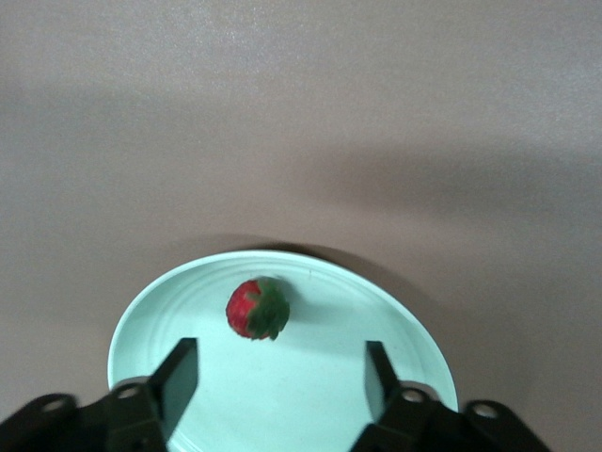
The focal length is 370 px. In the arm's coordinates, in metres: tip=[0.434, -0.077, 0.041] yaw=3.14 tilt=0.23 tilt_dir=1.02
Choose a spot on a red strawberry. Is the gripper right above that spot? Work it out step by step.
Red strawberry: at (258, 310)
Spot straight below the gripper: (294, 318)
Gap right in the picture ≈ -0.014 m
Gap up in the picture ≈ 0.018 m
Picture right, in the arm's axes = (cos(yaw), sin(yaw)) = (cos(3.14), sin(3.14)) = (-1.000, 0.002)
Picture up, in the arm's axes = (-sin(yaw), cos(yaw)) = (-0.002, -1.000)
Move = gap right · picture right + gap up · picture up = -0.014 · (-1.000, 0.002) + 0.018 · (-0.002, -1.000) = (0.014, -0.018) m
New position = tip + move = (0.434, -0.077) + (0.014, -0.018) = (0.448, -0.095) m
Distance to move = √(0.014² + (-0.018)²) = 0.023 m
Lined up (within 0.02 m)? 0.023 ≥ 0.02, so no
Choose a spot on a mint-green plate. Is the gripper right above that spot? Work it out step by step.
Mint-green plate: at (287, 393)
Spot straight below the gripper: (294, 318)
Gap right in the picture ≈ -0.007 m
Gap up in the picture ≈ -0.054 m
Picture right, in the arm's axes = (cos(yaw), sin(yaw)) = (cos(3.14), sin(3.14)) = (-1.000, 0.002)
Picture up, in the arm's axes = (-sin(yaw), cos(yaw)) = (-0.002, -1.000)
Move = gap right · picture right + gap up · picture up = -0.007 · (-1.000, 0.002) + (-0.054) · (-0.002, -1.000) = (0.007, 0.054) m
New position = tip + move = (0.434, -0.077) + (0.007, 0.054) = (0.441, -0.023) m
Distance to move = √(0.007² + 0.054²) = 0.054 m
Lined up (within 0.02 m)? 0.054 ≥ 0.02, so no
